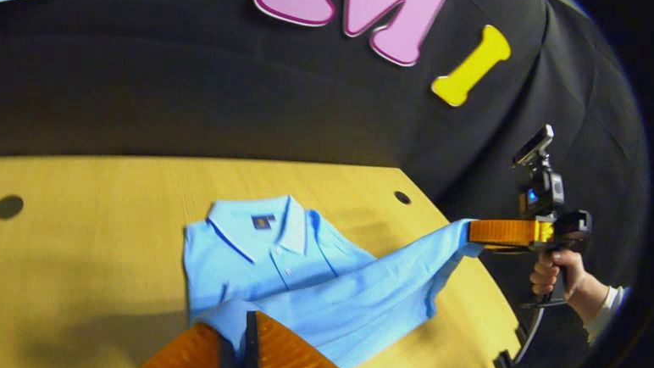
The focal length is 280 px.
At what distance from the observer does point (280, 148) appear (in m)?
0.52

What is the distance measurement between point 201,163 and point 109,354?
1.313 feet

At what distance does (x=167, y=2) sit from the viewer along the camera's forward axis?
0.18 metres

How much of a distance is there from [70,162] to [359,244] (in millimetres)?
540

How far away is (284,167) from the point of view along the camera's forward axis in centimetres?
57.7

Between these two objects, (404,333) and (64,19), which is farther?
(404,333)

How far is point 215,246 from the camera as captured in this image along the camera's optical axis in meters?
0.34

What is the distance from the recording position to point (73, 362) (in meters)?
0.12

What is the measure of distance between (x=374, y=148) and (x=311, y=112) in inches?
10.38

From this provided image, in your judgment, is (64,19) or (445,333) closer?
(64,19)

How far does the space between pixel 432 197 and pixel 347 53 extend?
2.629ft

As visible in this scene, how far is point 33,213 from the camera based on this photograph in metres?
0.21

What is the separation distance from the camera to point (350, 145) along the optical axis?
0.61m

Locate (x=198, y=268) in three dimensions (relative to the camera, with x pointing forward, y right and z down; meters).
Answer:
(0.298, -0.154, 0.120)

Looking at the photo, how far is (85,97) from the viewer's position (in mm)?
225

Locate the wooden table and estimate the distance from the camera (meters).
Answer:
(74, 281), 0.192 meters

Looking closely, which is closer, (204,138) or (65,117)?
(65,117)

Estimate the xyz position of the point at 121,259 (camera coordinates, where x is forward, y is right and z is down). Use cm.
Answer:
(25.3, -24.3, 10.6)

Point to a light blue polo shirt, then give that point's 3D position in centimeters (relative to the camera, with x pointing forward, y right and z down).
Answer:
(268,255), at (36.7, -7.9, 11.4)
